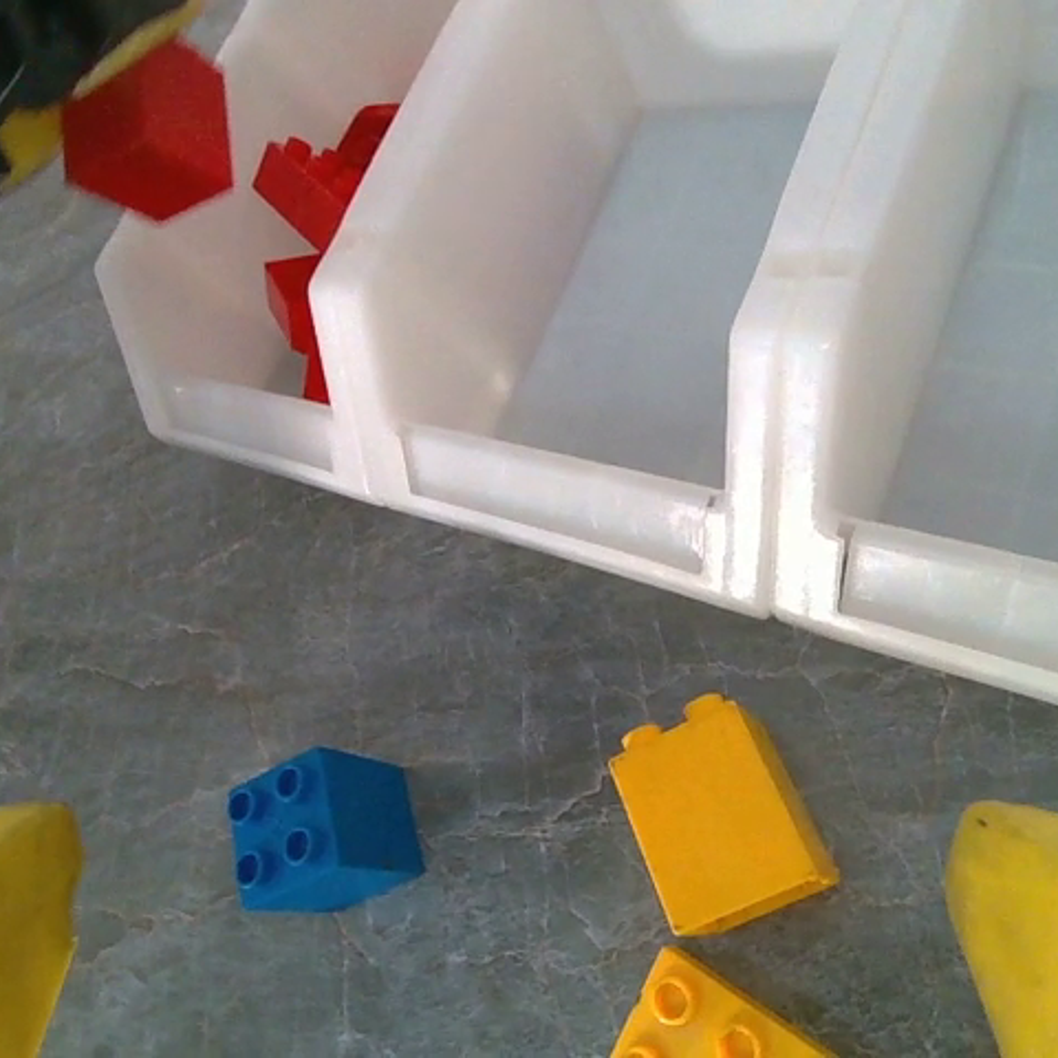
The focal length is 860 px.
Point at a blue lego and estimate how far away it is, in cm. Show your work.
Position in the image: (325, 829)
Endpoints: (235, 849), (413, 810)
Apparent span = √((413 - 235)² + (849 - 810)²) = 182 px
Real span ≈ 4.9 cm
Depth = focal length · real span / apparent span = 860 · 4.9 / 182 = 23.2 cm
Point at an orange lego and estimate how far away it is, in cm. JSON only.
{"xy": [721, 812], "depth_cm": 17.7}
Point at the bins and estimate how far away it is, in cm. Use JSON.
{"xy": [560, 497], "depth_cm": 21.4}
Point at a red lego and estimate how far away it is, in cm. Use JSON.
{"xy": [146, 126], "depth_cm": 17.5}
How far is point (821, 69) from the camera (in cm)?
25.8
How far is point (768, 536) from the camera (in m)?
0.180
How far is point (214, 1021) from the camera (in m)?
0.251
